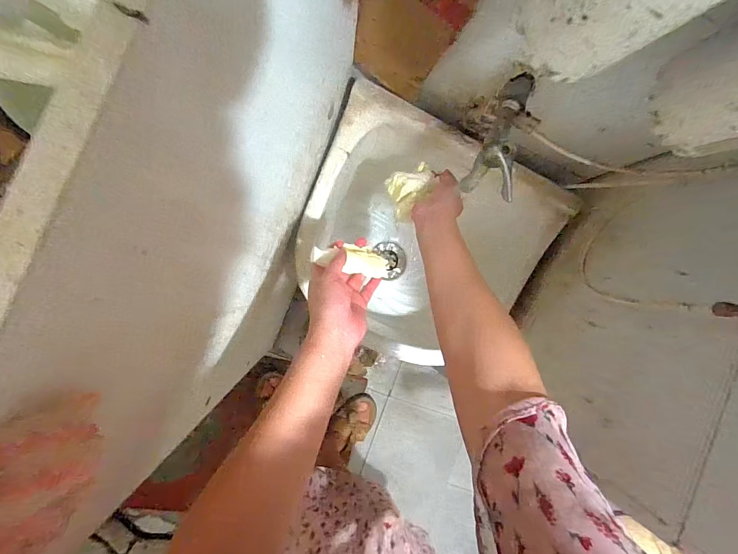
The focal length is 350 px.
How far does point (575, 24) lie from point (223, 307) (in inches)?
15.26

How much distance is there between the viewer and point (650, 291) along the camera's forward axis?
452mm

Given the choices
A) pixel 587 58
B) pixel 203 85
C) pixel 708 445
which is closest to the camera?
pixel 203 85

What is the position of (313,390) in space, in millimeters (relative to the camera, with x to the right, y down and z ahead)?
(-54, 111, 342)

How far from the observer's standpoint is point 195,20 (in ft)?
0.516

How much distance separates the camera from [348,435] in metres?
1.042

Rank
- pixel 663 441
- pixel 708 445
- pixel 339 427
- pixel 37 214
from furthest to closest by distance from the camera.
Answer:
pixel 339 427, pixel 663 441, pixel 708 445, pixel 37 214

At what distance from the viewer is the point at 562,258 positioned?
0.594 meters

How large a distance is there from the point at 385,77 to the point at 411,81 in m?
0.039

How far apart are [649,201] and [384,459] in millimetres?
1022

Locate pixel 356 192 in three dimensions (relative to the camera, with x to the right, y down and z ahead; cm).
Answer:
(-3.2, -20.9, 86.3)

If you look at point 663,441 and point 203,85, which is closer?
point 203,85

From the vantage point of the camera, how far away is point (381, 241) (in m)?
0.862

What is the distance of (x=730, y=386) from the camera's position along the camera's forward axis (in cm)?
32.3

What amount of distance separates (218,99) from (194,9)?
0.063 metres

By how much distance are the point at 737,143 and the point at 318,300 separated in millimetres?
372

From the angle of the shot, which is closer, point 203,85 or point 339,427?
point 203,85

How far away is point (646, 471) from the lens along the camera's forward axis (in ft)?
1.203

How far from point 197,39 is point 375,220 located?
69.1 centimetres

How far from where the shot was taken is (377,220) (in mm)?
848

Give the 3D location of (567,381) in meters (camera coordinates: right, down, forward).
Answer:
(0.282, 0.149, 0.498)

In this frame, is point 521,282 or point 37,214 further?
point 521,282

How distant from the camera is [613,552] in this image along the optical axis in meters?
0.202
